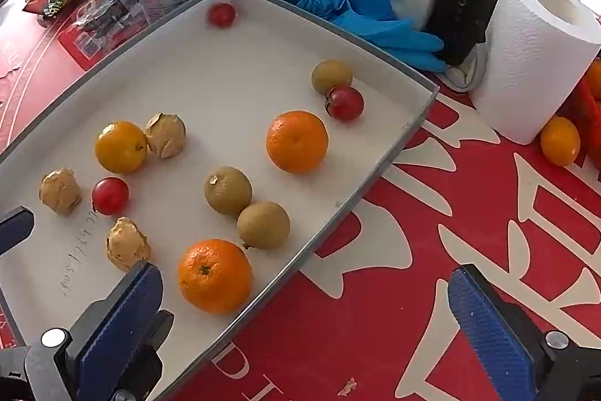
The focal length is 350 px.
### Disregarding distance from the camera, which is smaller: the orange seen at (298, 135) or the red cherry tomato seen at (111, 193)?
the red cherry tomato

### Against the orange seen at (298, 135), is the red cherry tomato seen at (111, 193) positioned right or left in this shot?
left

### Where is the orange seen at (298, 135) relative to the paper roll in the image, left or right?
left

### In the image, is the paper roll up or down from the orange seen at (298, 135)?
up

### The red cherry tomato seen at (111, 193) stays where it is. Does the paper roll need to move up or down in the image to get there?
down

